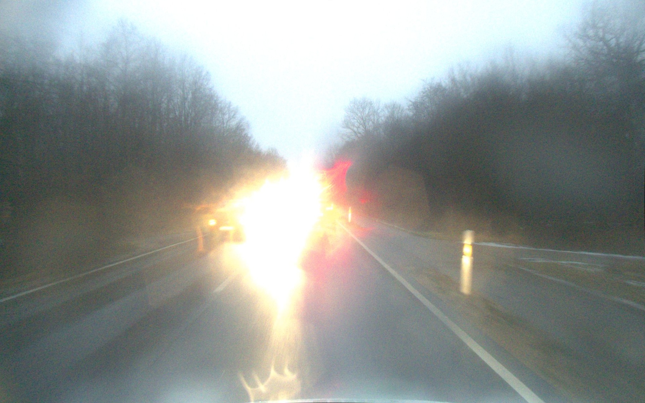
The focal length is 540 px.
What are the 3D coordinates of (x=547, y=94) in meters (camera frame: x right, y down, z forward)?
(9.92, -4.47, 24.49)

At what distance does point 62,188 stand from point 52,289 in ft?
50.7

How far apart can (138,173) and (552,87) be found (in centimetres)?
2436

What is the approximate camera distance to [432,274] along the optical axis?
39.5 feet

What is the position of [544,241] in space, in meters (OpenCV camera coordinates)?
(9.17, 1.76, 22.92)

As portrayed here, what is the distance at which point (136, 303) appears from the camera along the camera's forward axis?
804cm

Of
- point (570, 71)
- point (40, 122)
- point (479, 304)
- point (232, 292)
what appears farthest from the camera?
point (570, 71)

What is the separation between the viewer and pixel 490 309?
842 cm

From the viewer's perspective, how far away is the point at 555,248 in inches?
891

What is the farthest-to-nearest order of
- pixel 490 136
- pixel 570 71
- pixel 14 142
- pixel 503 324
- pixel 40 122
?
pixel 490 136 → pixel 570 71 → pixel 14 142 → pixel 40 122 → pixel 503 324

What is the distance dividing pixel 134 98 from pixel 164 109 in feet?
31.4

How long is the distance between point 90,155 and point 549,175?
2655cm

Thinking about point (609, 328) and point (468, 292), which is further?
point (468, 292)

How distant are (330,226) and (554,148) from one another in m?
15.9

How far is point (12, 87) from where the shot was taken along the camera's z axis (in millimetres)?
19101

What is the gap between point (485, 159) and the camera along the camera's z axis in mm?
30673

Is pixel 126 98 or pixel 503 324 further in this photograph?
pixel 126 98

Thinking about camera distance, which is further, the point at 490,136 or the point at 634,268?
the point at 490,136

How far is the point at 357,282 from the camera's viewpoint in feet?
34.5

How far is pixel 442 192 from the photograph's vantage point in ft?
31.4

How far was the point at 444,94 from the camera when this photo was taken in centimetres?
3091

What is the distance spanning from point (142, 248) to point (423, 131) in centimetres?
2589

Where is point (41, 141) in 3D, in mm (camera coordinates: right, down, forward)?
(-10878, -2053, 20633)
